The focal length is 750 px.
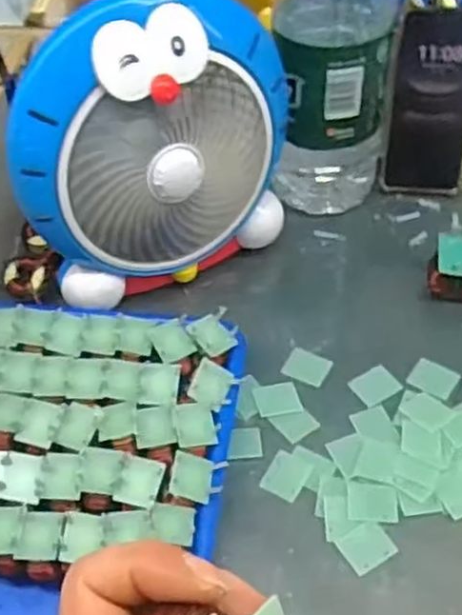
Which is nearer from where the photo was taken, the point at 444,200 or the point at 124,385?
the point at 124,385

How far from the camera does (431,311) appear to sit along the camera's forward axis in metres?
0.683

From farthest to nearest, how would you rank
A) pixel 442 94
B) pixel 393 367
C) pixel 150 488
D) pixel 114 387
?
pixel 442 94
pixel 393 367
pixel 114 387
pixel 150 488

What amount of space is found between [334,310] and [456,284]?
5.10 inches

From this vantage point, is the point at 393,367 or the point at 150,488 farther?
the point at 393,367

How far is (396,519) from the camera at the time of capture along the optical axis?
21.01 inches

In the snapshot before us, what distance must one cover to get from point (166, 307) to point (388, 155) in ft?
0.887

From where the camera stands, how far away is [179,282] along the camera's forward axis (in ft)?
2.291

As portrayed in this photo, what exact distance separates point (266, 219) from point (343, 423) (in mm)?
212

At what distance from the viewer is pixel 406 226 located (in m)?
0.741

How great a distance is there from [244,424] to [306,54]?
0.310m

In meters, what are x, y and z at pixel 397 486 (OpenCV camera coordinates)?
(0.123, 0.132, 0.545)

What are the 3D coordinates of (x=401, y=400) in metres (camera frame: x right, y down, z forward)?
(0.138, 0.076, 0.607)

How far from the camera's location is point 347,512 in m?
0.538

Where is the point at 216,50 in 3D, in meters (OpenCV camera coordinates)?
(-0.011, -0.193, 0.582)

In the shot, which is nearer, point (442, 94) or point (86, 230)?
point (86, 230)

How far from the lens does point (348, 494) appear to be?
1.794 feet

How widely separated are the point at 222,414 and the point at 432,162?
1.177 feet

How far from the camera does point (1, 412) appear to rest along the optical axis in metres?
0.552

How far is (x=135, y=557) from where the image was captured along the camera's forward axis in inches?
8.87

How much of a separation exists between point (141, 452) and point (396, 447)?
193mm

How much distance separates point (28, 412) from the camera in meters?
0.551

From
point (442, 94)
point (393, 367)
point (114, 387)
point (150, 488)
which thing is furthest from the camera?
point (442, 94)
